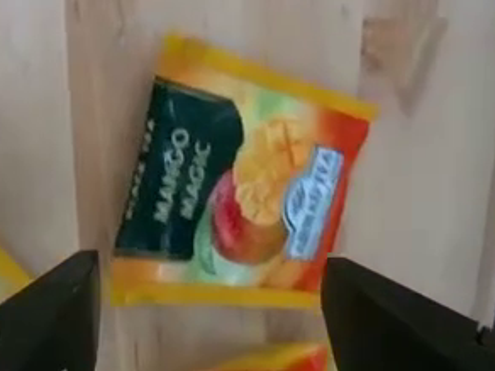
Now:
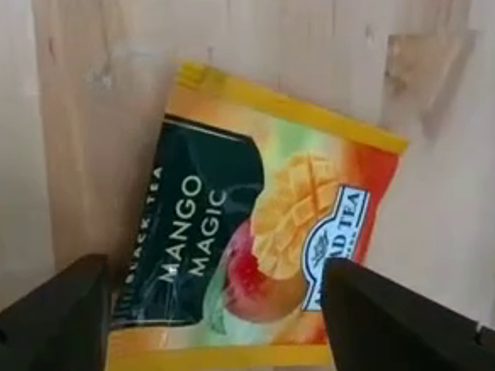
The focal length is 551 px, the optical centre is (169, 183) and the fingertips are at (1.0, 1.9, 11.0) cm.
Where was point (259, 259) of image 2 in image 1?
[241, 205]
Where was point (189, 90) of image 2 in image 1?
[175, 58]
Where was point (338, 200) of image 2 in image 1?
[312, 159]
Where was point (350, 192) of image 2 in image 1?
[323, 152]
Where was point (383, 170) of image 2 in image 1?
[355, 135]
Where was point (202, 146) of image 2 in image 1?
[188, 105]
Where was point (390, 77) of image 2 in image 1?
[366, 54]
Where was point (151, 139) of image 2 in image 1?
[146, 96]
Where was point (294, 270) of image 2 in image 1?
[274, 218]
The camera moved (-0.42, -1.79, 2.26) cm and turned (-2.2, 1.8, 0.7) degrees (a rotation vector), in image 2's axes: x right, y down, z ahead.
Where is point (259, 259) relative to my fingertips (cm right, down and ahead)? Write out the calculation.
Match in image 1: (241, 205)
Lens distortion: small
With the camera's turn undone = (241, 205) rotated by (2.2, -1.8, -0.7) degrees = (224, 183)
Shift in y = 183 - 259 = -76 px
Pixels from centre = 183 - 183 = 0 px
Depth = (focal length * move down - pixels from centre * move ahead) / shift = (551 * (-1.79) - 0 * 2.26) / (-76) = (-986.29 - 0) / (-76) = -986.29 / (-76) = 13.0 cm
Right of the camera = (x - centre x) * depth / focal length = (259 - 169) * 13.0 / 551 = 2.1 cm
Down from the camera = (y - centre y) * depth / focal length = (259 - 183) * 13.0 / 551 = 1.8 cm
From the fingertips = (right, down, depth) - fingertips = (2.1, 1.8, 13.0) - (1.0, 1.9, 11.0) = (1.1, -0.1, 2.0) cm
Would the fingertips close on that exact spot? no
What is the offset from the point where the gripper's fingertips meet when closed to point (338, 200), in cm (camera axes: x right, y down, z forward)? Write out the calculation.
Match in image 1: (312, 159)
Lens distortion: small
With the camera's turn undone = (312, 159) rotated by (2.2, -1.8, -0.7) degrees = (294, 136)
Shift in y = 136 - 200 = -64 px
Pixels from centre = 136 - 183 = -47 px
Depth = (focal length * move down - pixels from centre * move ahead) / shift = (551 * (-1.79) - (-47) * 2.26) / (-64) = (-986.29 - (-106.22)) / (-64) = -880.07 / (-64) = 13.8 cm
Right of the camera = (x - centre x) * depth / focal length = (338 - 169) * 13.8 / 551 = 4.2 cm
Down from the camera = (y - centre y) * depth / focal length = (200 - 183) * 13.8 / 551 = 0.4 cm
From the fingertips = (right, down, depth) - fingertips = (4.2, 0.4, 13.8) - (1.0, 1.9, 11.0) = (3.2, -1.5, 2.8) cm
Would the fingertips close on that exact spot? no
